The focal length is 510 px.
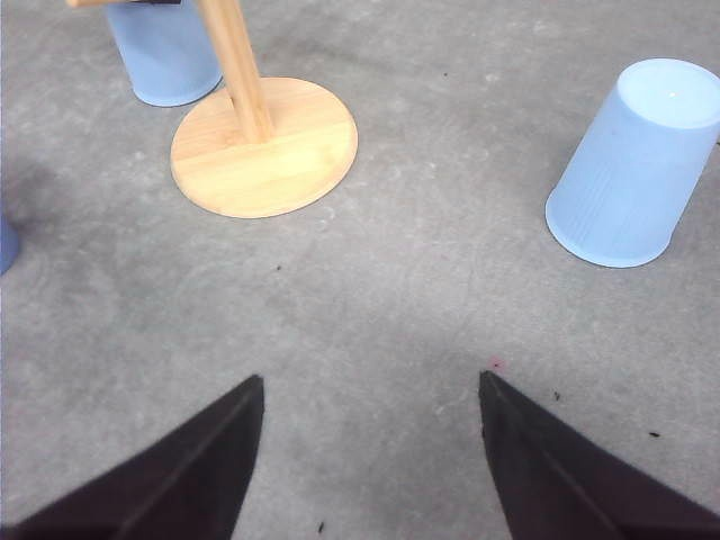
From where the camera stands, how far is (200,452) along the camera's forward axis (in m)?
0.09

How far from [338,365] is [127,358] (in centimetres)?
13.4

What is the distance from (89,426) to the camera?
11.81 inches

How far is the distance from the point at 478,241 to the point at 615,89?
124 mm

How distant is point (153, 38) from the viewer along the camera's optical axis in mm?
412

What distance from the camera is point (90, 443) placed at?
294 mm

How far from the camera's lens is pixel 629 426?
28.2 centimetres

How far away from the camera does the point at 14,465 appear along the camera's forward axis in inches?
11.41

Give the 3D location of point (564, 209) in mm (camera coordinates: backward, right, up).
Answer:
(-339, 129, 39)

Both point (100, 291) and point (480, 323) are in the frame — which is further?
point (100, 291)

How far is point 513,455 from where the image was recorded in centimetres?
10.1

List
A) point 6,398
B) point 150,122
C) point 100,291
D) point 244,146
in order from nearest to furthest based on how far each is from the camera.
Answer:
point 6,398 → point 100,291 → point 244,146 → point 150,122

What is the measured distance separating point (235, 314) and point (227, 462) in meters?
0.24

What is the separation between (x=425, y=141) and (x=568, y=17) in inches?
8.47

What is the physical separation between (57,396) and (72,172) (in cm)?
19.5

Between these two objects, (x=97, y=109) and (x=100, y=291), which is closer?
(x=100, y=291)

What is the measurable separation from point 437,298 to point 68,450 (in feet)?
0.78

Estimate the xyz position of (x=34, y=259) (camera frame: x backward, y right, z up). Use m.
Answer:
(-0.370, -0.243, 0.007)

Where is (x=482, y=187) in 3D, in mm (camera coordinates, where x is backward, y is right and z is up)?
(-382, 84, 61)

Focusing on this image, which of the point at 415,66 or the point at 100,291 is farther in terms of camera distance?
the point at 415,66

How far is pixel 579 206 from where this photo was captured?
1.059 ft

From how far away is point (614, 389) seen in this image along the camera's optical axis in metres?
0.29

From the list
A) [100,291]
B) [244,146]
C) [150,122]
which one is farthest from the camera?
[150,122]
